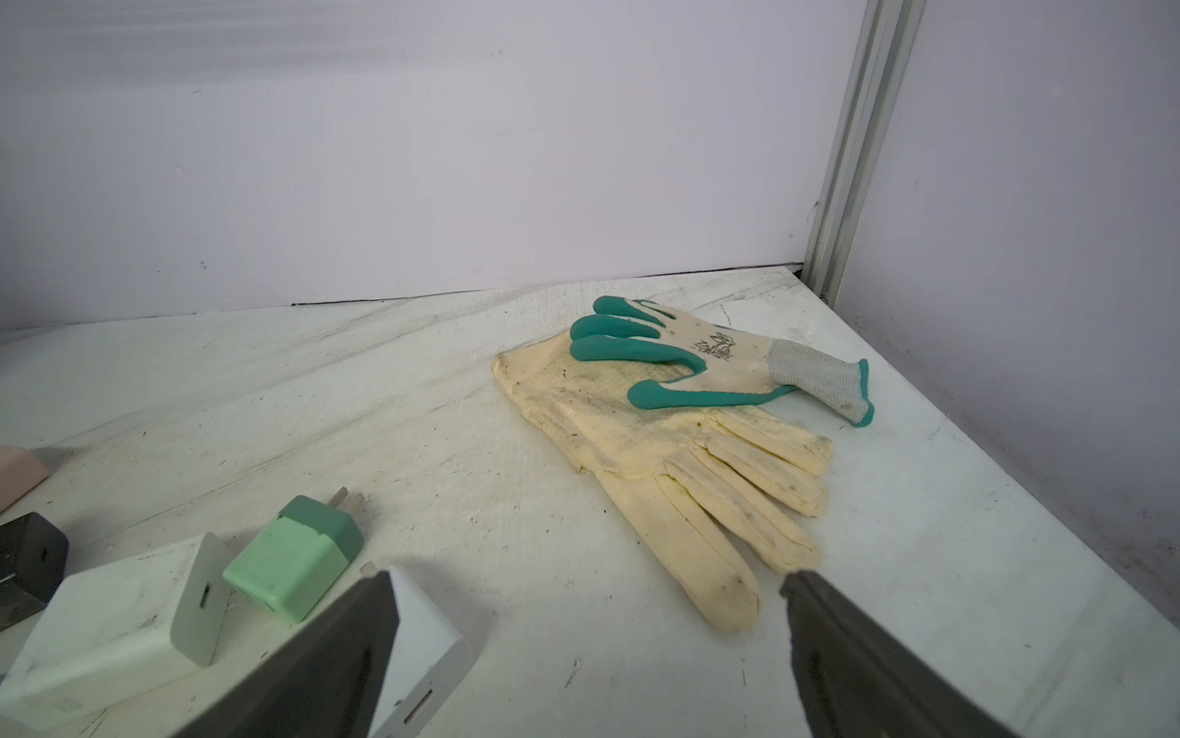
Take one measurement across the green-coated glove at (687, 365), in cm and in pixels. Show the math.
Real span: about 23.2 cm
Edges: (570, 334), (872, 416)
Apparent span = sqrt((872 - 570)^2 + (416 - 334)^2) = 313 px
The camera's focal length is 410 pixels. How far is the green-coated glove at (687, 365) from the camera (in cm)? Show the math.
Distance from the camera = focal length * real span / apparent span = 410 * 23.2 / 313 = 30.4 cm
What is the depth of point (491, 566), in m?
0.225
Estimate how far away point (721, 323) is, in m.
0.411
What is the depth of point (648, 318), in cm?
37.0
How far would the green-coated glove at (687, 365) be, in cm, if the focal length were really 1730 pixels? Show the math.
Distance from the camera = focal length * real span / apparent span = 1730 * 23.2 / 313 = 128.2 cm
